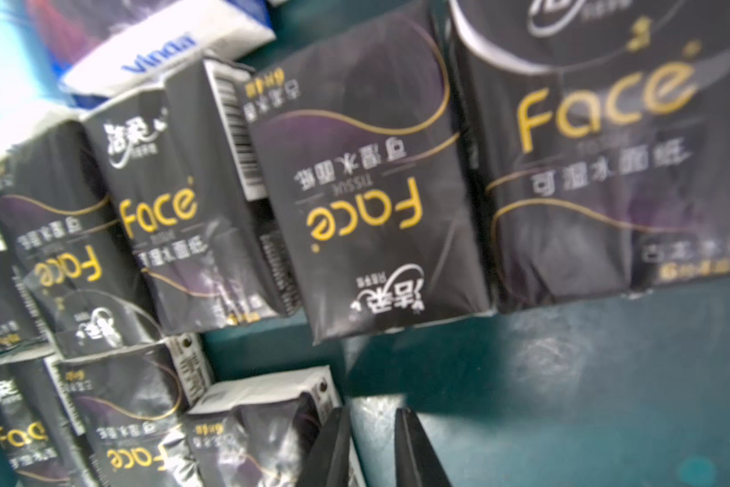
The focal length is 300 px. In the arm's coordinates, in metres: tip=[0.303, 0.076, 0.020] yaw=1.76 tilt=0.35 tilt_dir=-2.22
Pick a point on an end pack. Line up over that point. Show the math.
End pack: at (262, 441)
Where the gripper would land: (361, 431)
Offset right in the picture ≈ -0.028 m
Offset up in the picture ≈ 0.000 m
Picture right, in the arm's axes = (cos(yaw), sin(yaw)) = (cos(1.76), sin(1.76)) = (-0.188, 0.982)
Picture up, in the arm's axes = (-sin(yaw), cos(yaw)) = (-0.982, -0.188)
Move = offset right * picture right + offset up * picture up = -0.028 * (-0.188, 0.982) + 0.000 * (-0.982, -0.188) = (0.005, -0.027) m
New position = tip + move = (0.303, 0.076) + (0.005, -0.027) = (0.308, 0.049) m
Distance to move = sqrt(0.005^2 + (-0.027)^2) = 0.027 m
Lined up already (within 0.02 m)? 0.027 >= 0.02, so no
